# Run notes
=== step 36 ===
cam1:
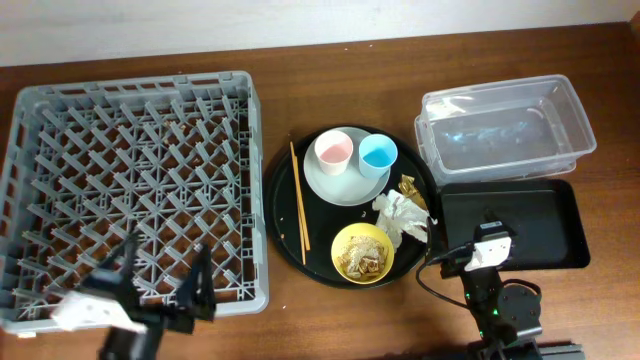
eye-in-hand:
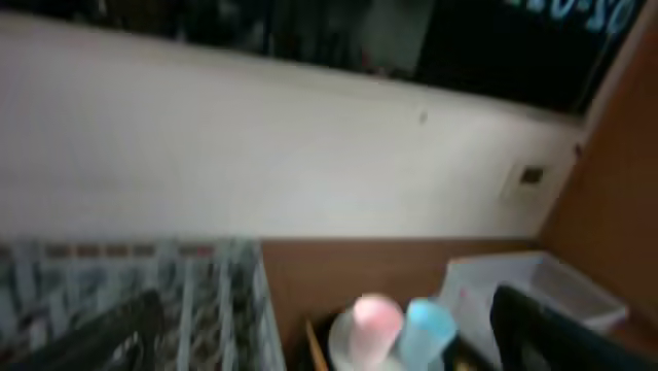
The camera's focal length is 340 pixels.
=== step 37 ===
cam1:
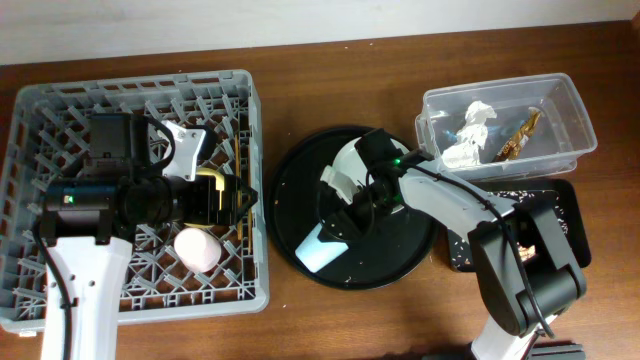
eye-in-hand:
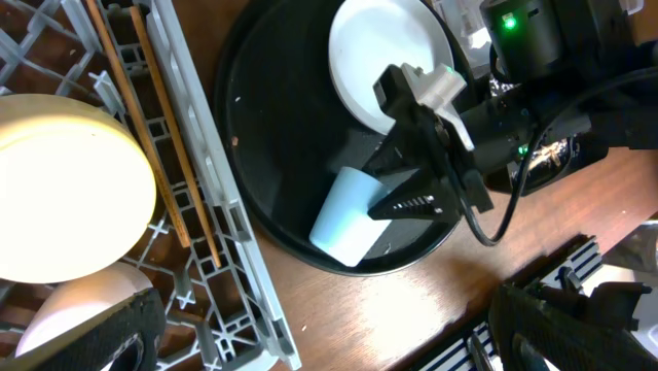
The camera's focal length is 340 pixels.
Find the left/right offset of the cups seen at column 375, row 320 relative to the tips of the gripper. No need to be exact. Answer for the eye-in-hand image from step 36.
right by 68 millimeters
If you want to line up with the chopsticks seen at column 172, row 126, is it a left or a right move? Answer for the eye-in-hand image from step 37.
left
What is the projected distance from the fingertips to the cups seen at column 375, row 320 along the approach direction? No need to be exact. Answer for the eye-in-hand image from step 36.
284 millimeters
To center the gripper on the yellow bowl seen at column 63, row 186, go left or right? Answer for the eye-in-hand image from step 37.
left
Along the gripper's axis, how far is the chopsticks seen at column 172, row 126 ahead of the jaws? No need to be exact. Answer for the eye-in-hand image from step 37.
220 millimeters
